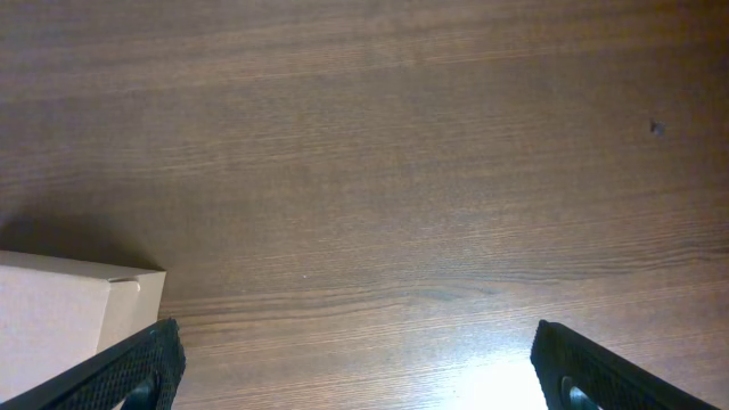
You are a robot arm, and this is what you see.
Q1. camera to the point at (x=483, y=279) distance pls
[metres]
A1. About 0.414 metres

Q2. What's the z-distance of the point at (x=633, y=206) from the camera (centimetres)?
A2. About 43.7 centimetres

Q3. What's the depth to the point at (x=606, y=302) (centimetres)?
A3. About 42.0 centimetres

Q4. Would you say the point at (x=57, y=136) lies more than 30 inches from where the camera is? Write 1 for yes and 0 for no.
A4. 0

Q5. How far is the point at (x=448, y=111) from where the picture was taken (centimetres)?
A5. About 43.6 centimetres

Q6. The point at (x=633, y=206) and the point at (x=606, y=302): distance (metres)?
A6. About 0.119 metres

